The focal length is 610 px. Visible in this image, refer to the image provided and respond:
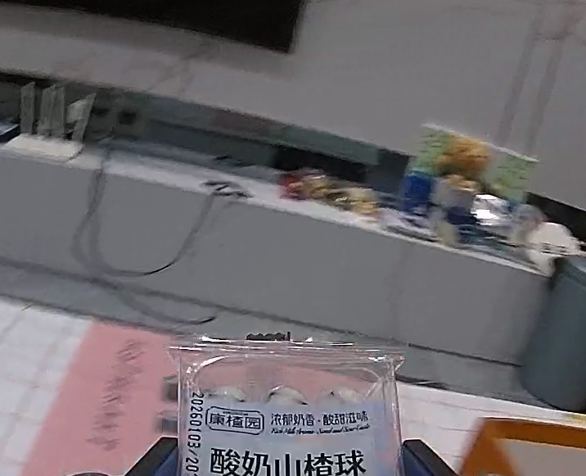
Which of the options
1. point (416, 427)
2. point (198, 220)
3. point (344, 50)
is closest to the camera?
point (416, 427)

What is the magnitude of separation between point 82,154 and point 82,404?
121.3 centimetres

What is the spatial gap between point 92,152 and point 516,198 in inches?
48.77

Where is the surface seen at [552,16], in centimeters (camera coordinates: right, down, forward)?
(77.9, -69.0, 166.4)

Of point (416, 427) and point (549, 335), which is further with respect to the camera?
point (549, 335)

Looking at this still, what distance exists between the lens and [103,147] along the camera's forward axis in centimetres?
164.2

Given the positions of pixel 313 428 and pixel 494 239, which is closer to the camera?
pixel 313 428

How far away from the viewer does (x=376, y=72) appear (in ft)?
5.538

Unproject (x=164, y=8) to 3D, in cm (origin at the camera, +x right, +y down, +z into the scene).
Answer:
(-33.2, -60.6, 150.6)

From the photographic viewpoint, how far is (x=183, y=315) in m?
1.513

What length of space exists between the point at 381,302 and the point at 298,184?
40.2 centimetres

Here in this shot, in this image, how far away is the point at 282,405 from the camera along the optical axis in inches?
5.35

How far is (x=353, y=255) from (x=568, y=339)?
2.032 ft

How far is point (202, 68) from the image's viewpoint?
5.417 ft

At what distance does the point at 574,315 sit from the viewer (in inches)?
58.18

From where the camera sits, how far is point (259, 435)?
0.130 metres

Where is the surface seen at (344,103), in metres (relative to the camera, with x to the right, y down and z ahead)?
(0.146, -0.383, 1.711)

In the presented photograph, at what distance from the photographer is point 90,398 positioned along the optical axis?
1.440 ft

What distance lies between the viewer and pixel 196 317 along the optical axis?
1.521 m

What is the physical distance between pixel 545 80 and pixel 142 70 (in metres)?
1.184

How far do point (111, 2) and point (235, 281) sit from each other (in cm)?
81.4

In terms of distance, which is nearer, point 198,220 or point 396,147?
point 198,220

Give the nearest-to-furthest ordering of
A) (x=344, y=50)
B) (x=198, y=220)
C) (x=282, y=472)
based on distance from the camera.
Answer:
(x=282, y=472), (x=198, y=220), (x=344, y=50)
